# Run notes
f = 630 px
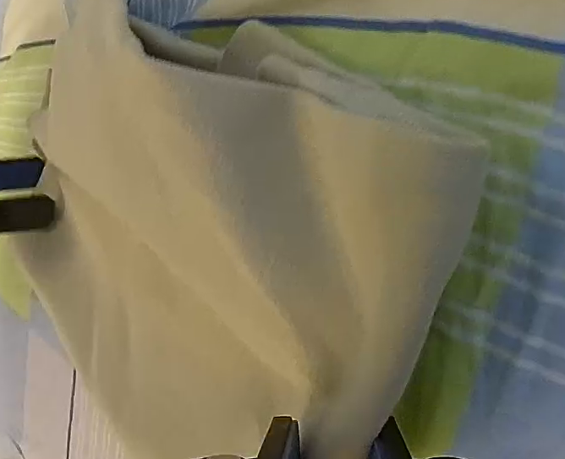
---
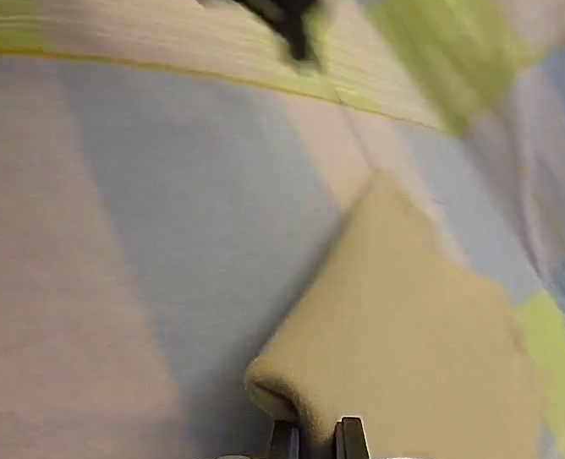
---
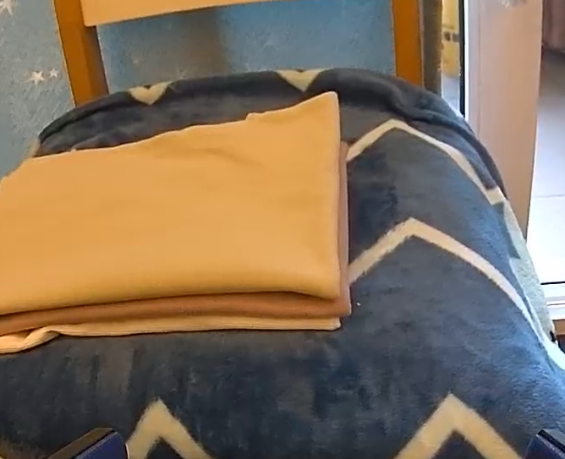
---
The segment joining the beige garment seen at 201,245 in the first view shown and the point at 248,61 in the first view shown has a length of 0.067 metres.
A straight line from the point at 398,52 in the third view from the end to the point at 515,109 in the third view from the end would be 0.041 metres long.
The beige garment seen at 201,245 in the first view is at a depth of 0.187 metres.
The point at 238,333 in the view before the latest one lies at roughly 0.224 metres from the camera.
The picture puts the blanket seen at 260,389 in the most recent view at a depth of 0.340 metres.
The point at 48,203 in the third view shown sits 0.456 metres from the camera.
